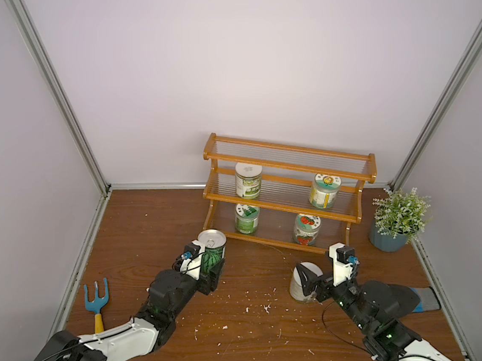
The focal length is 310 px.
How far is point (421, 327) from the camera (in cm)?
88.3
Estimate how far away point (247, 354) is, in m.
0.831
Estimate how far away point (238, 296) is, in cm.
93.6
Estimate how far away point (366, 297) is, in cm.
59.2
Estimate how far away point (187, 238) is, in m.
1.089
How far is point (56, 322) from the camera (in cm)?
94.7
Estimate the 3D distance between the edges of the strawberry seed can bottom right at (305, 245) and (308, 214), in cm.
10.6
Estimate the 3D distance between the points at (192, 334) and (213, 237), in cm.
28.7
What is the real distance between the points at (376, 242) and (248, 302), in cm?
47.5
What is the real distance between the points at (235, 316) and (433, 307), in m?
0.589
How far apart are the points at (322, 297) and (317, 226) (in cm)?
31.2
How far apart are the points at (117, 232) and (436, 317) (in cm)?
105.8
